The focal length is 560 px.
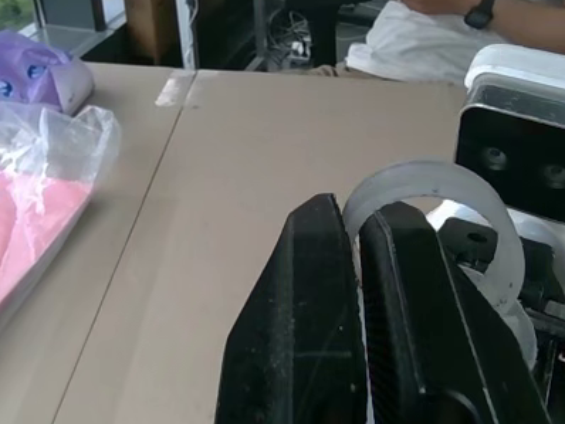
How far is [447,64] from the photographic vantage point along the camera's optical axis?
37.23 inches

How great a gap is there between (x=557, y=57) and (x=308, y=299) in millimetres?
130

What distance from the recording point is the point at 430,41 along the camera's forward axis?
952 mm

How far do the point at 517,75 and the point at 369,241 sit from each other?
0.10m

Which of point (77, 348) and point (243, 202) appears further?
point (243, 202)

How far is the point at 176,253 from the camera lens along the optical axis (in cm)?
41.7

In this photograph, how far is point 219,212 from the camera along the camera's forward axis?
45.6 centimetres

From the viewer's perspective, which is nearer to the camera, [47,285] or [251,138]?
[47,285]

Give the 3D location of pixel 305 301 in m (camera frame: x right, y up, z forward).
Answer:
(0.003, -0.011, 0.067)

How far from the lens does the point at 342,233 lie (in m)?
0.08

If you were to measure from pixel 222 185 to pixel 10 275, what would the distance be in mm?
180

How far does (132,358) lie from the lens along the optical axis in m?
0.34

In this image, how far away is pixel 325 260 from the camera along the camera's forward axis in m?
0.07

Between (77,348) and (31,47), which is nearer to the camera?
(77,348)

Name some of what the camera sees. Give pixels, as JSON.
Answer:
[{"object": "plunger", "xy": [423, 193]}]

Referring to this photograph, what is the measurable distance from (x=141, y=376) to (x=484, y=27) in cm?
83.4

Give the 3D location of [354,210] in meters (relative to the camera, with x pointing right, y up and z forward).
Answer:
(0.012, 0.000, 0.096)

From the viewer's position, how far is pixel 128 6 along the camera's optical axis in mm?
1465
